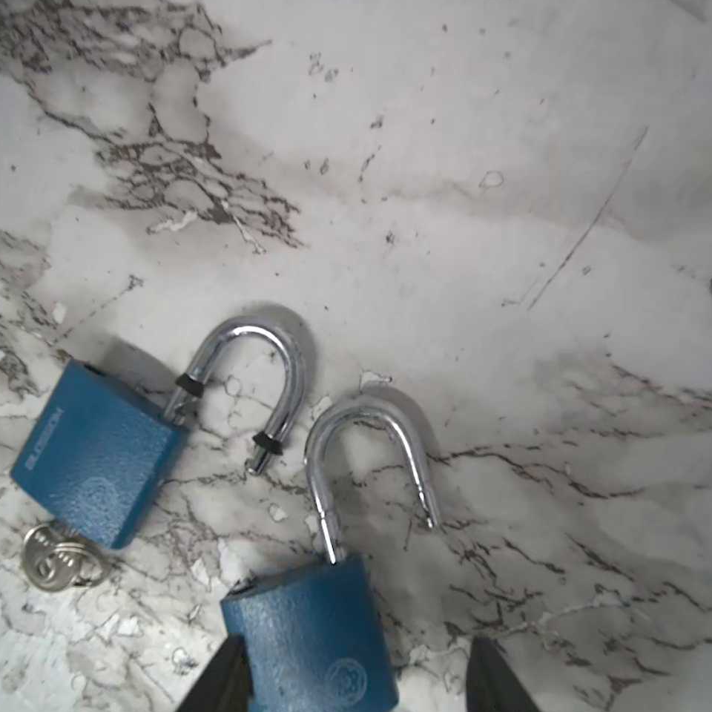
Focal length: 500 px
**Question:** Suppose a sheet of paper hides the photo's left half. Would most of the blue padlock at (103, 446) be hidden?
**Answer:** yes

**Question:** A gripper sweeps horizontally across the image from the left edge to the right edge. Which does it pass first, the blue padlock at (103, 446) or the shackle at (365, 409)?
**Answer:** the blue padlock

